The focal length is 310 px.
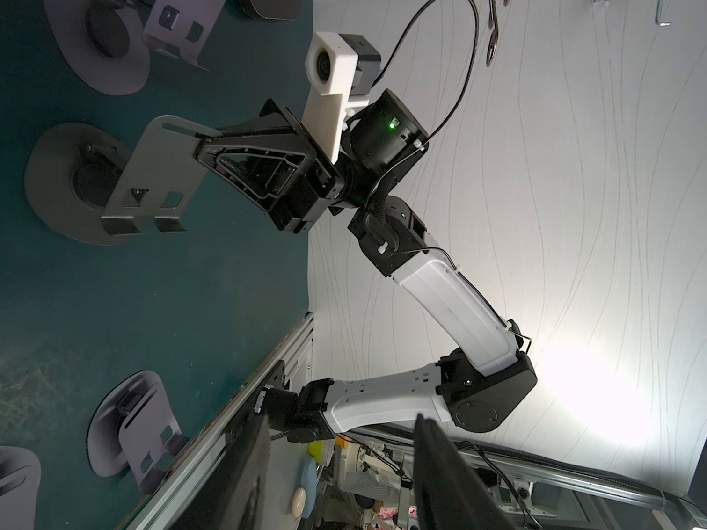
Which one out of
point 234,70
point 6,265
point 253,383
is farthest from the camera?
point 253,383

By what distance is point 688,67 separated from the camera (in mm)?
591

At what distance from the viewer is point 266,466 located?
8.3cm

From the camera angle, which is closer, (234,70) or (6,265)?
(6,265)

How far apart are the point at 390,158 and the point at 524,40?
0.563 m

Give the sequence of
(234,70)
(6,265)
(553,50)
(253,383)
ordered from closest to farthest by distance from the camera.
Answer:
(6,265) < (234,70) < (253,383) < (553,50)

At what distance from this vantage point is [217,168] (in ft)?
0.723

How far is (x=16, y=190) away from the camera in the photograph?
19.4 cm

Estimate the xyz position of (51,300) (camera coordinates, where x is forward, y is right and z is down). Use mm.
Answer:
(221, -218, 24)

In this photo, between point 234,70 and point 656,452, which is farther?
point 656,452

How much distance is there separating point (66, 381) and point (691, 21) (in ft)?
3.383

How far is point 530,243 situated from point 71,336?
774mm

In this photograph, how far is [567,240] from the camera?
0.693 metres

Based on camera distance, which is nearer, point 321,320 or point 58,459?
point 58,459

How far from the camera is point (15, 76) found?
0.611ft

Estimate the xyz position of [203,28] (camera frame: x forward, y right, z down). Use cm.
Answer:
(23.9, -11.8, -17.4)

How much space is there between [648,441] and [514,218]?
57.8 centimetres

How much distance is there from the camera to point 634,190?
25.57 inches

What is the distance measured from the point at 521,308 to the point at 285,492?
2.270ft

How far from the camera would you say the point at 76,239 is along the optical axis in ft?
0.761

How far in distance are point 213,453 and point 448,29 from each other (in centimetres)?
83.8

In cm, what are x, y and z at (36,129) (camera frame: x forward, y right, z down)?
(20.0, -21.0, -8.4)

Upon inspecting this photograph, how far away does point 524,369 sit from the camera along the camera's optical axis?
1.293 ft
